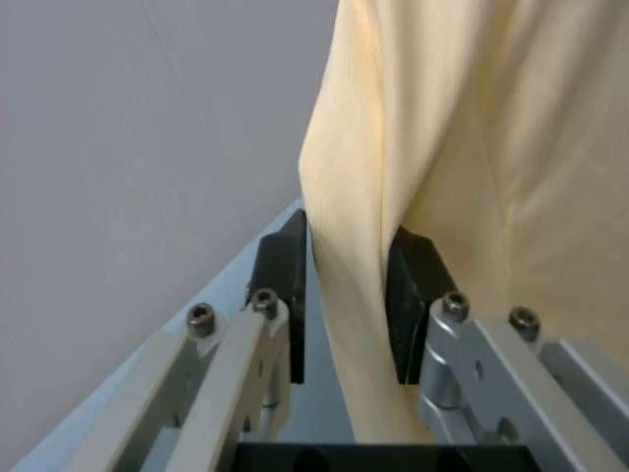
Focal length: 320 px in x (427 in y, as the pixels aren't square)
Between point (46, 229) and point (314, 23), what's the distance? Give it in meters. Digits only. 0.447
Work out how far point (173, 76) is from the camera's viewpoint. Give it in meters. Digits only. 0.435
Can you tell me which is farther away, point (46, 229) or point (314, 23)? point (314, 23)
what is distance between point (109, 42) and point (173, 76)
Give it in meters. Digits only. 0.077
What depth would a depth sensor at the camera report for point (28, 437)? Give it in meters. Digits only. 0.426
camera to point (267, 193) distance pls
Give it in meters. Digits only. 0.516
Measure point (28, 437) to point (156, 230), straight line. Give it in meters. Digits only. 0.266
